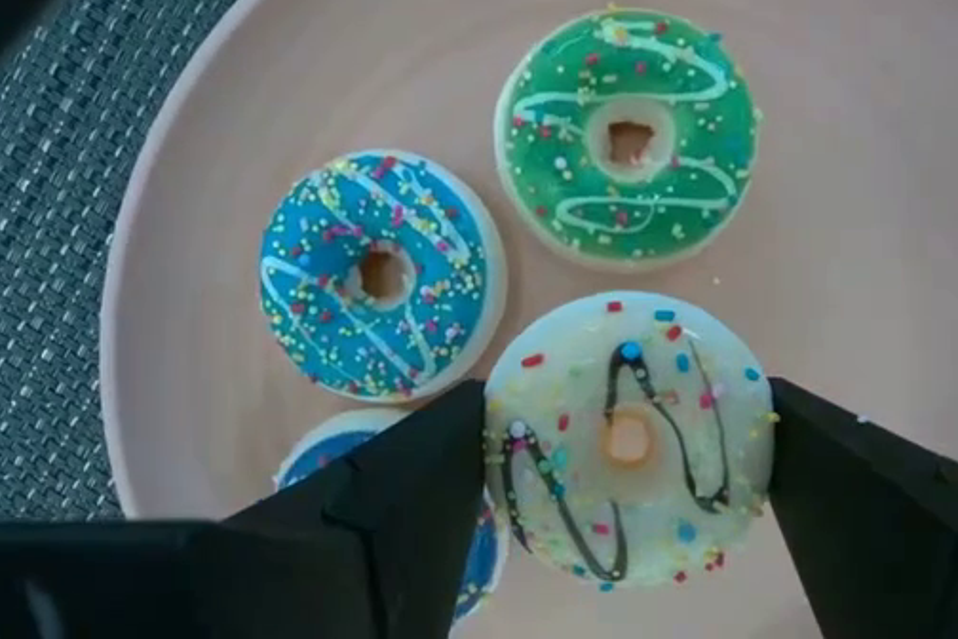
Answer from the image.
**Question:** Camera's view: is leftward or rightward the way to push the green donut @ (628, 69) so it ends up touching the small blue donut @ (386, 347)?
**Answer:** Leftward

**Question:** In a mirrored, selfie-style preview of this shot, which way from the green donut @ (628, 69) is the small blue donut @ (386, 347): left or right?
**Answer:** Right

